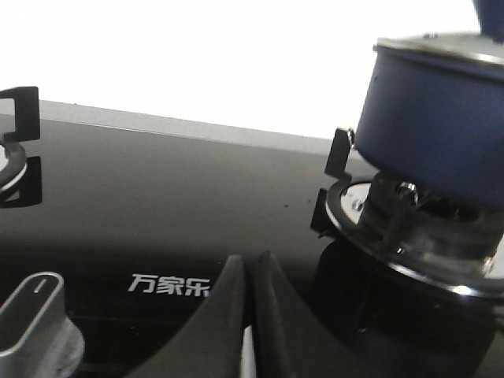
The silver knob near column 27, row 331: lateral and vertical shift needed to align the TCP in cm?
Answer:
7.5 centimetres left / 2.4 centimetres down
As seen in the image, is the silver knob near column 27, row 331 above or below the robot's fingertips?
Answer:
below
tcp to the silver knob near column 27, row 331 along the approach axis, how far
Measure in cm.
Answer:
0.8 centimetres
